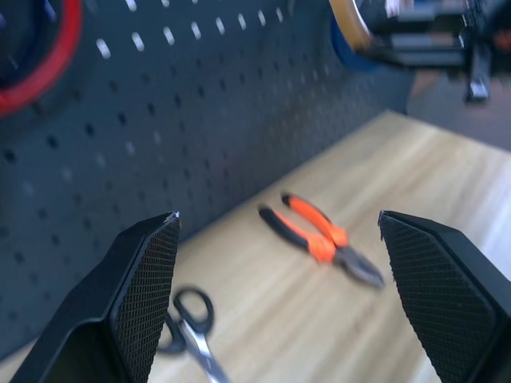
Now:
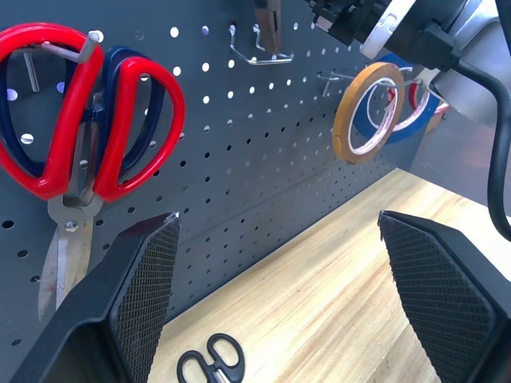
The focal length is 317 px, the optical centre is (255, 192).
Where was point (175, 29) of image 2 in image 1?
out of view
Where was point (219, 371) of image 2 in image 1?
[185, 325]
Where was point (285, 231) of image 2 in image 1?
[262, 178]
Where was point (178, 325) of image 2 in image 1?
hidden
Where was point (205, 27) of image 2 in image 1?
out of view
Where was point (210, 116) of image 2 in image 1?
[140, 22]
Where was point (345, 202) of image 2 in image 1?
[330, 148]
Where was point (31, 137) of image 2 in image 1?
out of view
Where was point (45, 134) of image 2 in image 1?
out of view
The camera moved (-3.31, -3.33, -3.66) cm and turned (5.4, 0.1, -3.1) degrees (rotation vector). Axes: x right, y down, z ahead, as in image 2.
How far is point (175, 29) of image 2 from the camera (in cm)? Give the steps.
In image 1: out of view, so can't triangulate
Depth by eye ≈ 19.0 cm
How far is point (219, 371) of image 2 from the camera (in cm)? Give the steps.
In image 1: (185, 325)
Lens distortion: small
Without the rotation = (185, 325) rotated by (-5.4, -0.1, 3.1) degrees = (173, 357)
Disparity in x = 173 - 219 = -46 px
Pixels from centre = 173 - 255 = -82 px
Depth = (focal length * move right - pixels from centre * move ahead) / disparity = (317 * (-3.31) - (-82) * (-3.66)) / (-46) = (-1049.27 - 300.12) / (-46) = -1349.39 / (-46) = 29.3 cm
